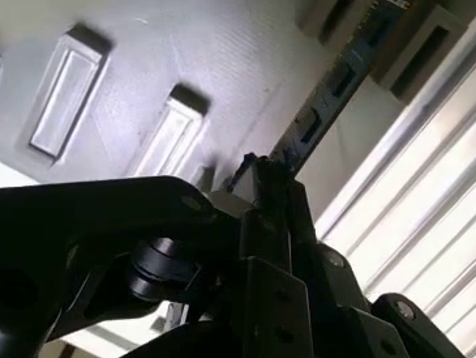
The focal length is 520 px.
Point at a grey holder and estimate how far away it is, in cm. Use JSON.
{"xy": [407, 62], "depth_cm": 19.6}
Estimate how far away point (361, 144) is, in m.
0.231
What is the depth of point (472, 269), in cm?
27.0
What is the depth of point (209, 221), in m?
0.109
